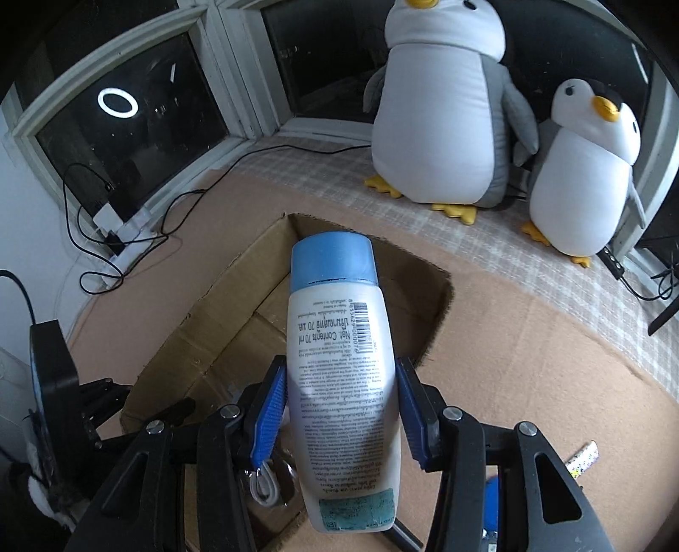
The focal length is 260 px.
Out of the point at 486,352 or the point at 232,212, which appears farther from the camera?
the point at 232,212

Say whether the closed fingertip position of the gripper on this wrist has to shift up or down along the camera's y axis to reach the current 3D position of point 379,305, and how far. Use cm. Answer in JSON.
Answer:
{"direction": "up", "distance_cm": 3.3}

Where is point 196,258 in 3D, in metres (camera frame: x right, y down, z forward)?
(-0.198, -0.051, 0.321)

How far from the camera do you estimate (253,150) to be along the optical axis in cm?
47.5

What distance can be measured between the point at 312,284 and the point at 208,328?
15.4 cm

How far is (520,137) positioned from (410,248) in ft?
0.589

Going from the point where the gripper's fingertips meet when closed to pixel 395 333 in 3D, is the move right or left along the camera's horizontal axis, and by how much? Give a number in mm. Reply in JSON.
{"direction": "right", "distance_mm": 45}

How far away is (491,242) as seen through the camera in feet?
0.846

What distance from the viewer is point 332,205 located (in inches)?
12.80

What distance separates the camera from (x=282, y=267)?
0.849 feet

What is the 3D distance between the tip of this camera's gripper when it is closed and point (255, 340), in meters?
0.135

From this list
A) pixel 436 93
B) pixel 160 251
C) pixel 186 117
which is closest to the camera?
pixel 436 93

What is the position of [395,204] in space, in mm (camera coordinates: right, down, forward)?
(68, -114, 310)

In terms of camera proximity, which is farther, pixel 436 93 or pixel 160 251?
pixel 160 251

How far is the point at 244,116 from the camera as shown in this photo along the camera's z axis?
44.9 centimetres

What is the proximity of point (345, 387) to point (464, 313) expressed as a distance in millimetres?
171

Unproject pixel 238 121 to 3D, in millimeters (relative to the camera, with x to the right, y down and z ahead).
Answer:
(-227, -389, 458)

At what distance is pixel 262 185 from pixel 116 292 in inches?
12.33

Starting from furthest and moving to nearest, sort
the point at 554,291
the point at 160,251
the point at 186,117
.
the point at 186,117 → the point at 160,251 → the point at 554,291

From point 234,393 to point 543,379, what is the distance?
278 mm

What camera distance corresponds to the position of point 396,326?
0.714 ft

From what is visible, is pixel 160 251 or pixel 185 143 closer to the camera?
pixel 160 251

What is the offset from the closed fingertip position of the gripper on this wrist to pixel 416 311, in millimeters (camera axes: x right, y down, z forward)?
(63, -24, 88)

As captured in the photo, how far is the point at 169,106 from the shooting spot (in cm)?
34.3

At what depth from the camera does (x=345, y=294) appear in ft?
0.347

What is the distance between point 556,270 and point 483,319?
0.418ft

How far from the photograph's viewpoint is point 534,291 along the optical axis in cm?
21.8
